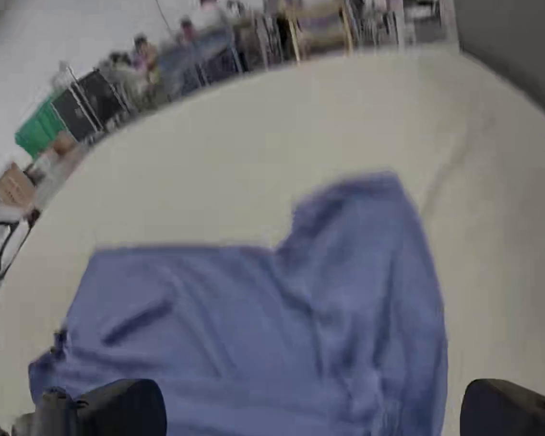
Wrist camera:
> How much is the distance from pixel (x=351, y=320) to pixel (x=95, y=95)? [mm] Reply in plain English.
Roughly 6045mm in a straight line.
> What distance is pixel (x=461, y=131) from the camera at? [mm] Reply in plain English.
420mm.
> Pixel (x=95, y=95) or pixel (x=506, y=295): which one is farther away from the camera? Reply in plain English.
Pixel (x=95, y=95) lies farther out.
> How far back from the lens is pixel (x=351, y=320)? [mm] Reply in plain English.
That's 254mm.
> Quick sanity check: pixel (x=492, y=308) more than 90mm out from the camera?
Yes.
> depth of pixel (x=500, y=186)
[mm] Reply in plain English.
I'd say 304mm.
